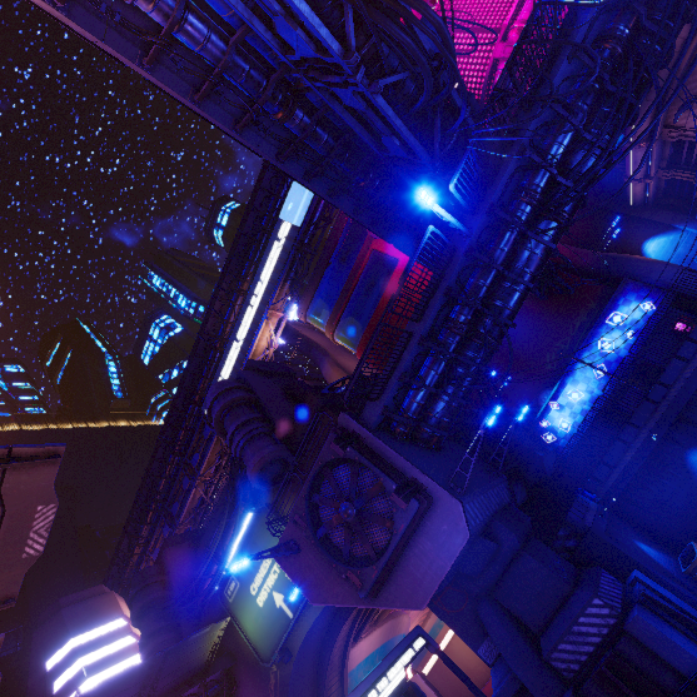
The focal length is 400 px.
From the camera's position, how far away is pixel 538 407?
30.8 m

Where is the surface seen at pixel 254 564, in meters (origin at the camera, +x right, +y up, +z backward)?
(-5.69, -13.08, -23.31)

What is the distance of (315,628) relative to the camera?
872 inches

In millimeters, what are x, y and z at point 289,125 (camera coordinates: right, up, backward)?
(-2004, 7425, -13692)

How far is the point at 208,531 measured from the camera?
31.1 meters

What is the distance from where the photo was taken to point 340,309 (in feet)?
139

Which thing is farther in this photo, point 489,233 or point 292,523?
point 292,523

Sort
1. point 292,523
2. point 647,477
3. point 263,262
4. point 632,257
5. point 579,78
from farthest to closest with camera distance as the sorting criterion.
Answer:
point 263,262 > point 632,257 > point 647,477 > point 292,523 > point 579,78

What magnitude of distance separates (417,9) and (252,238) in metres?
41.7

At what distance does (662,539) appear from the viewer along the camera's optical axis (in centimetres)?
2041

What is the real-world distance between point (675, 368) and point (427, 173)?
55.0ft

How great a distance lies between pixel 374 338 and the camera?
43.3 feet

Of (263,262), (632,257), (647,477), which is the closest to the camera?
(647,477)

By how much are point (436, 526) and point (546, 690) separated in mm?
7136

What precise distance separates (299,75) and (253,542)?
23.3 meters

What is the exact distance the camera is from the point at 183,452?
53.9 m

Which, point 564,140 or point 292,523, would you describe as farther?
point 292,523

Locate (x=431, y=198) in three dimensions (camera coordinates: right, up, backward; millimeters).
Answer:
(2417, 4426, -12233)

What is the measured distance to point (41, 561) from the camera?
64088 millimetres

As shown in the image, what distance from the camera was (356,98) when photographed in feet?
37.4

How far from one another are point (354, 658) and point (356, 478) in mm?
21154

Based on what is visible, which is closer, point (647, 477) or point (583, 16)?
point (583, 16)

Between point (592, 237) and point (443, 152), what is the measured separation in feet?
91.0
